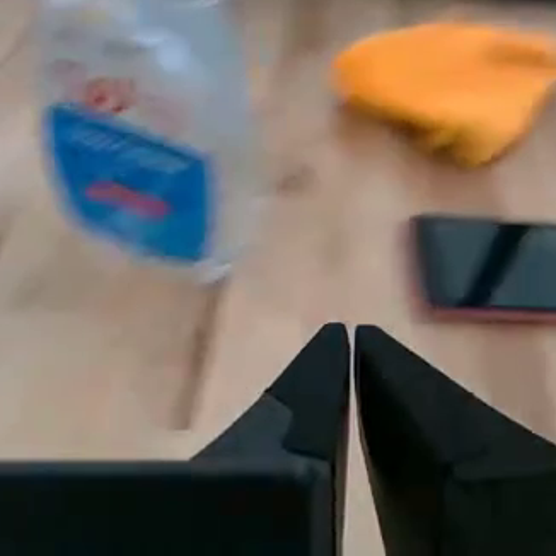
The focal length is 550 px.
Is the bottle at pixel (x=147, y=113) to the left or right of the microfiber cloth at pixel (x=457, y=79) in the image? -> Left
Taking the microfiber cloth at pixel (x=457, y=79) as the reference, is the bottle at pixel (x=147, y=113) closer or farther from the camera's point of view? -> Closer
